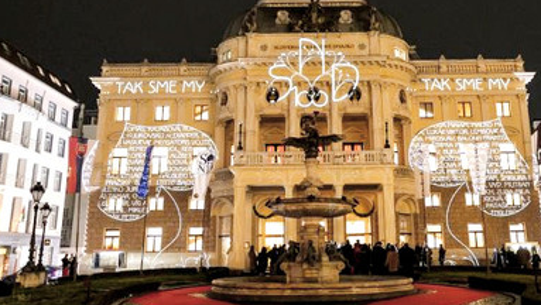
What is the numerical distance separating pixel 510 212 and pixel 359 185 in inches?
542

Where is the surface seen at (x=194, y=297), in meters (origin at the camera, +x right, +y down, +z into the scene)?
(-2.88, 5.61, 17.27)

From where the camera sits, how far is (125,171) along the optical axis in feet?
128

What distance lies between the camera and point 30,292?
1622cm

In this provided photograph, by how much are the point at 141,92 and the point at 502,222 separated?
33.4 meters

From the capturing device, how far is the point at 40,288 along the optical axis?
18.3 metres

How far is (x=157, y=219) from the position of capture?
3814cm

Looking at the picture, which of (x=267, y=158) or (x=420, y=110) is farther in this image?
(x=420, y=110)

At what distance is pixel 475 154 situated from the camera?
35621 mm

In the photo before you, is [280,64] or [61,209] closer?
[280,64]

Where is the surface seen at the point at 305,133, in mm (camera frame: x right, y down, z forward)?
(1444, -742, 17287)

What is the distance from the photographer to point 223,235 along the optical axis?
36.7 meters

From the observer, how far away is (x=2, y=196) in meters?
37.8

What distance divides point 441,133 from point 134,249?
90.1ft

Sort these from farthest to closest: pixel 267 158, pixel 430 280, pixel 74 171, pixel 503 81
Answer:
pixel 74 171 > pixel 503 81 > pixel 267 158 > pixel 430 280

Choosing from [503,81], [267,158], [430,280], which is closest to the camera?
[430,280]

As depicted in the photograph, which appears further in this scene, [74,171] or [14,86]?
[74,171]

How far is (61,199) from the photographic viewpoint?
44.6m

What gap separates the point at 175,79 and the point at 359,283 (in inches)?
1210

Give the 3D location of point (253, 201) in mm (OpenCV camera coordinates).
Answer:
(-1202, 3848, 34864)

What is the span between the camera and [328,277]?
15.8 metres

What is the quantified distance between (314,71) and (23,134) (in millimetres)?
25905

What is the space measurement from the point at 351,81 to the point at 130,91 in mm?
19675
